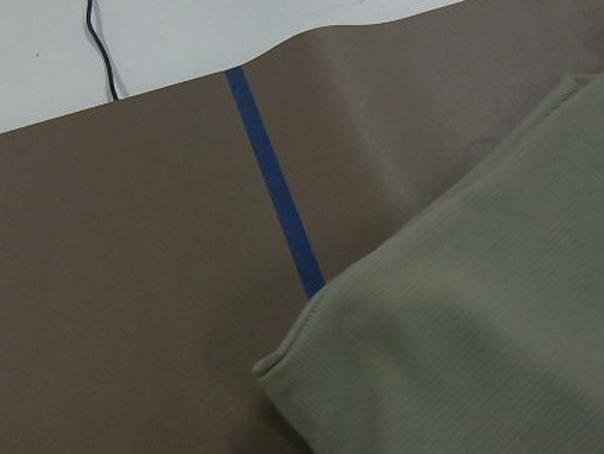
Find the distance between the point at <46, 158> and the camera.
13.9 in from the camera.

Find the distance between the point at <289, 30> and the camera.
20.9 in from the camera.

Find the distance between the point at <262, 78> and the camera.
14.5 in from the camera.

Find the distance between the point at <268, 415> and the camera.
11.0 in from the camera.

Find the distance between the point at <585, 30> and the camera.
14.6 in from the camera.

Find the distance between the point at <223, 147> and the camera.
13.7 in from the camera.

